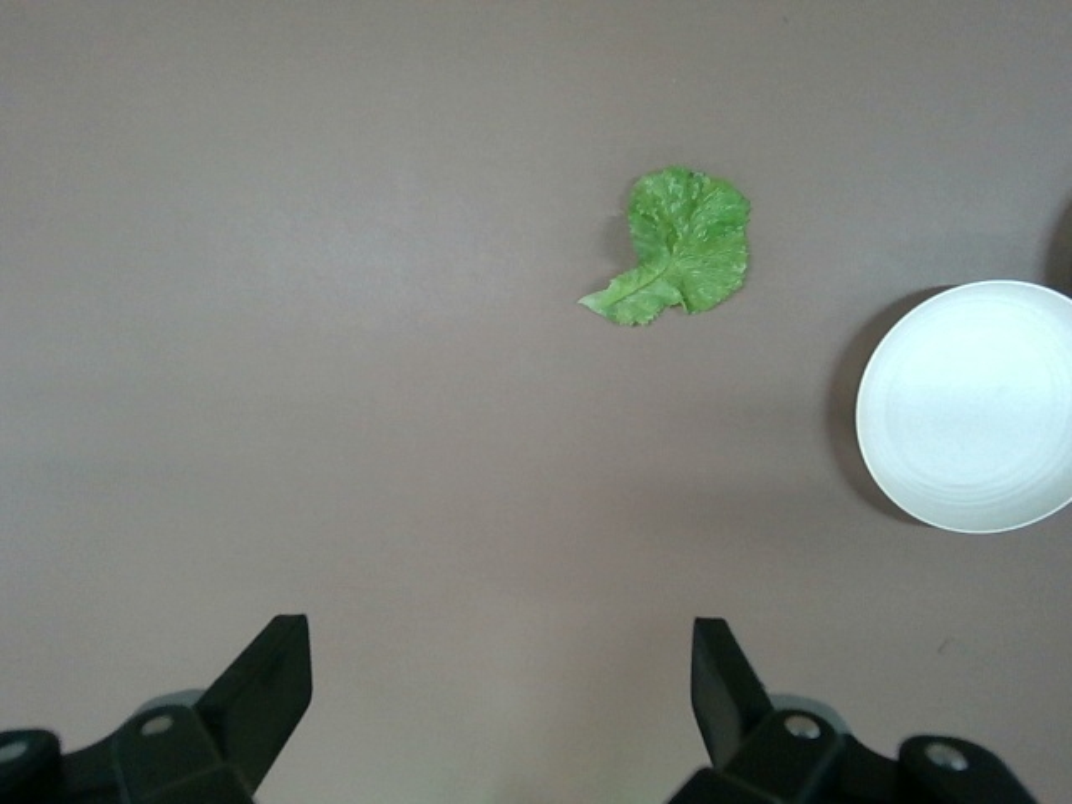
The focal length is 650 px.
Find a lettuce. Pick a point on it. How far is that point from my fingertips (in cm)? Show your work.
Where the fingertips would meet: at (500, 654), depth ≈ 16.4 cm
Lettuce: at (687, 213), depth ≈ 58.4 cm
Forward = object depth - fingertip depth = 58.4 - 16.4 = 42.0 cm
Right of the fingertips ≈ 14.2 cm
Down from the fingertips ≈ -23.9 cm
Distance = √(forward² + right² + down²) = √(42.0² + 14.2² + (-23.9)²) = 50.4 cm
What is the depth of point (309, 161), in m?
0.606
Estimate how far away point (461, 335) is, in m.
0.617
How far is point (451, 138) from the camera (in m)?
0.595
